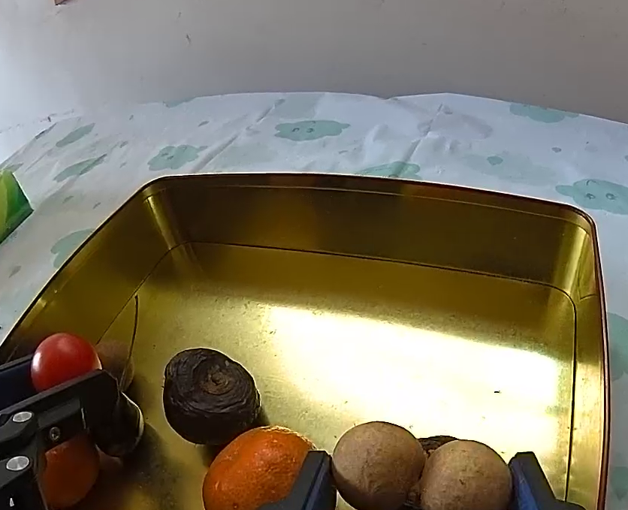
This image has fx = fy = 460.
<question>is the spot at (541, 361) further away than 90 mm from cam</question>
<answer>yes</answer>
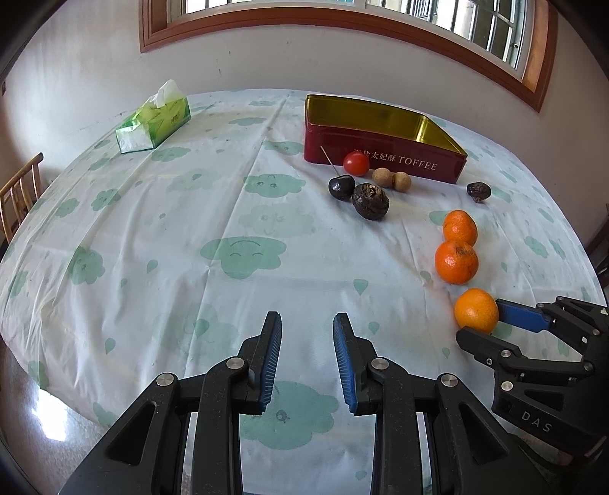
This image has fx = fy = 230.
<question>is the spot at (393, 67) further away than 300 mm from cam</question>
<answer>yes</answer>
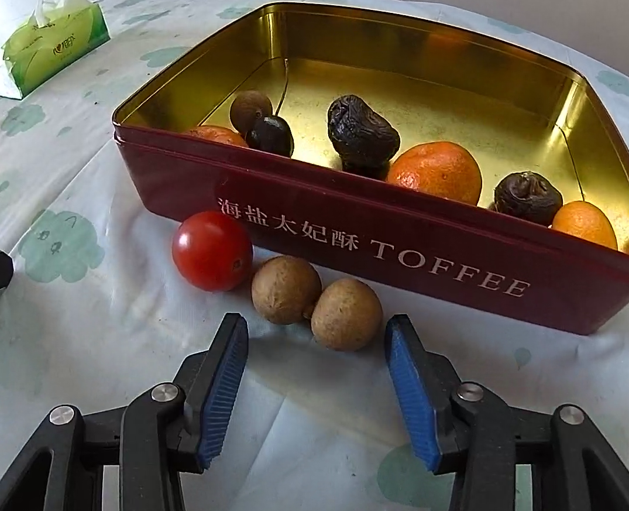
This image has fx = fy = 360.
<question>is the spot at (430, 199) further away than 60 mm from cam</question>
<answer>yes</answer>
